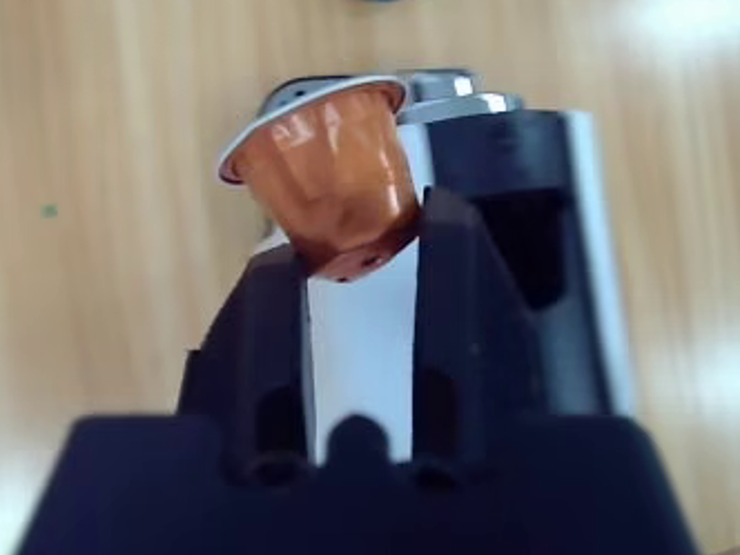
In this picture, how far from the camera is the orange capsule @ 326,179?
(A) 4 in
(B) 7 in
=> A
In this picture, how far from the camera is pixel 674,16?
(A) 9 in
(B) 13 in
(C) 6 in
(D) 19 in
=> D
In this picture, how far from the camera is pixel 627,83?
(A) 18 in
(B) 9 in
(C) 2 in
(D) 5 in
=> A
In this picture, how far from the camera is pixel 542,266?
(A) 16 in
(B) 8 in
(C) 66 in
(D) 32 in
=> B
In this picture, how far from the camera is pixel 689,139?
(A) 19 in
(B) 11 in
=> A
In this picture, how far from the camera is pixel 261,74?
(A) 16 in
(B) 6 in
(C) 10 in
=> A
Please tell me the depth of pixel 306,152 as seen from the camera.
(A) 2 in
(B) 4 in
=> B
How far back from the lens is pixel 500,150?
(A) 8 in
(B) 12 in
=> A
